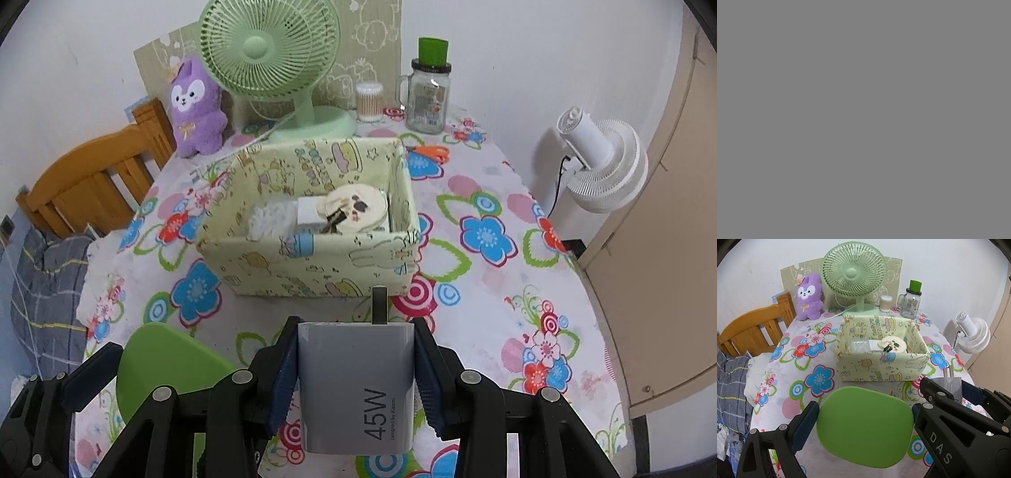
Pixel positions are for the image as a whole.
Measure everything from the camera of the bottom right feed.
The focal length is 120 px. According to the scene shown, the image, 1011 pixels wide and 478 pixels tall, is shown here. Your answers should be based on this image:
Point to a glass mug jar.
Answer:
(910, 301)

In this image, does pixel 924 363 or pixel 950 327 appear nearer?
pixel 924 363

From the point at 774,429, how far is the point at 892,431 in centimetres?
28.2

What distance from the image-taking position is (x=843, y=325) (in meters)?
0.293

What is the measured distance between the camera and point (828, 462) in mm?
159

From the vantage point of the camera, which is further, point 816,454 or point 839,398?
point 816,454

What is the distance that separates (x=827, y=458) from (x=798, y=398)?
15.8 centimetres

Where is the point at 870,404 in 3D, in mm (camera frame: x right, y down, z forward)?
(6, 41, 103)

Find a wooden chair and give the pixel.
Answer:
(751,328)

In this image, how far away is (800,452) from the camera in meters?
0.166

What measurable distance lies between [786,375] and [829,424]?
280mm

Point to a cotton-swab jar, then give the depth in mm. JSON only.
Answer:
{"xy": [885, 304], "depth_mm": 529}

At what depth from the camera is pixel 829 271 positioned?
0.983ft

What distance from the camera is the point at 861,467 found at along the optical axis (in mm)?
158

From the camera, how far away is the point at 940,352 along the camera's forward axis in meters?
0.374

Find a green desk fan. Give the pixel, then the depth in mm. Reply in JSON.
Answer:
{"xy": [854, 271], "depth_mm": 292}

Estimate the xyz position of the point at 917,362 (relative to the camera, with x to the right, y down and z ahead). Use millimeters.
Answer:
(111, 7, 232)

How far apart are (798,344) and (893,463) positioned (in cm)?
43.5

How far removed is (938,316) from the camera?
2.213 feet

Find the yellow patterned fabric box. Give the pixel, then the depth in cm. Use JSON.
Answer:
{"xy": [882, 367], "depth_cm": 23.9}

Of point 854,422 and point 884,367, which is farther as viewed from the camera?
point 884,367

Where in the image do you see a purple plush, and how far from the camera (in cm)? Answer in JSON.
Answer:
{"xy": [809, 298], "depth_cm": 44.1}

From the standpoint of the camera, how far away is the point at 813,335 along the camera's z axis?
42.0 centimetres
